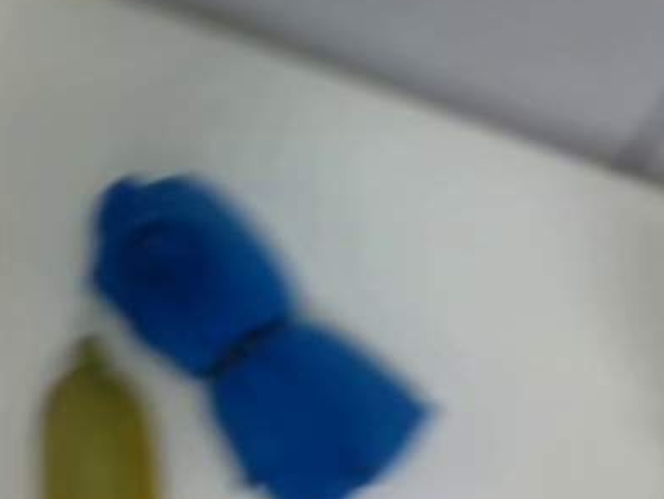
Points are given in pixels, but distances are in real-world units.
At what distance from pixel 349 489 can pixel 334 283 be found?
0.094 meters

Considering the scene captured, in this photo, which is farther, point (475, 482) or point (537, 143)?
point (537, 143)

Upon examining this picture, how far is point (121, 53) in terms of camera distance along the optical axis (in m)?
0.499

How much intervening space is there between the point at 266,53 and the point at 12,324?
17.7cm

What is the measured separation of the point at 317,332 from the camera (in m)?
0.443

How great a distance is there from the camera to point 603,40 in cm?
48.4

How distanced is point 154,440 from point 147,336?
0.046 m

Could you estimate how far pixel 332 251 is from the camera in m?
0.471

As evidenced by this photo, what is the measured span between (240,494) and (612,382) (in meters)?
0.165

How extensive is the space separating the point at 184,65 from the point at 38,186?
3.59 inches

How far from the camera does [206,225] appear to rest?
0.443 meters

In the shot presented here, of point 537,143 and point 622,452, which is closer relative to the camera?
point 622,452

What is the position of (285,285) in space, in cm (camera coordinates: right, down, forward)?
(-2.1, 1.6, 45.9)

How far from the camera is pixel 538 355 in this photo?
1.510 feet

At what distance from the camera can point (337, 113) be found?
48.9 centimetres

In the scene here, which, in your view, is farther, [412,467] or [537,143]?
[537,143]

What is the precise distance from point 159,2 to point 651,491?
0.326 meters

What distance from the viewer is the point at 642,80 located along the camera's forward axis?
0.494 metres

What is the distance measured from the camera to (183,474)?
0.447 m

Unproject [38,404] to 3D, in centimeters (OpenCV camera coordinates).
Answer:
(-12.8, 6.8, 45.2)

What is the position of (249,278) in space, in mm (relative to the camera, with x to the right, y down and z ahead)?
(-35, 12, 441)
